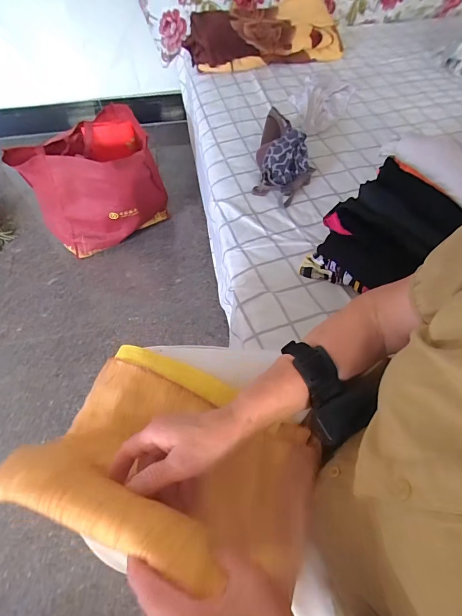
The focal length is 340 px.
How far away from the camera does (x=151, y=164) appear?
1107 millimetres

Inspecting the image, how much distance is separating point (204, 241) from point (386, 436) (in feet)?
3.522

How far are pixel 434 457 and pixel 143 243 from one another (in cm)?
119.5

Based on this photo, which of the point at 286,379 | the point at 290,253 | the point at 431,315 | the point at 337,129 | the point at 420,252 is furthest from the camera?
the point at 337,129

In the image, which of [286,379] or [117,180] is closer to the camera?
[286,379]

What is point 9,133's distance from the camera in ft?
5.991

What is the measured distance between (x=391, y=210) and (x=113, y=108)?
0.993 metres

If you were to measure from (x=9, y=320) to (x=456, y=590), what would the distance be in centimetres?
122.0

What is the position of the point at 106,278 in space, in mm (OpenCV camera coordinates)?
(-421, -101, 1156)

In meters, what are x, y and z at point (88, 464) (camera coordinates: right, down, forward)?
(-0.138, 0.151, 0.330)

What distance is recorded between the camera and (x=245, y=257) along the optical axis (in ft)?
2.139

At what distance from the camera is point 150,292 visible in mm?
1114

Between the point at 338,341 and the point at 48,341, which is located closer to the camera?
the point at 338,341

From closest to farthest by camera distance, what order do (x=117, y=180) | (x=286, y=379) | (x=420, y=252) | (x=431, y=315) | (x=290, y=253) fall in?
1. (x=431, y=315)
2. (x=286, y=379)
3. (x=420, y=252)
4. (x=290, y=253)
5. (x=117, y=180)

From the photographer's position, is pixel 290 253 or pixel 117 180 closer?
pixel 290 253

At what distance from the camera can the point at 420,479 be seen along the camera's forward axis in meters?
0.201

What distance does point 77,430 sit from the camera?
0.391m

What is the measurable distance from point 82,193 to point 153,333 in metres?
0.486

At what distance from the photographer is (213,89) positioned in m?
1.039

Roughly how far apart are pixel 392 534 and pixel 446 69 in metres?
1.428

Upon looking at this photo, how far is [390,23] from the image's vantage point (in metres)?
1.336

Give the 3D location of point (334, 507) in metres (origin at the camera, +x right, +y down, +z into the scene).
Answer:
(0.098, 0.189, 0.318)

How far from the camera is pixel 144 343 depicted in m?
1.023
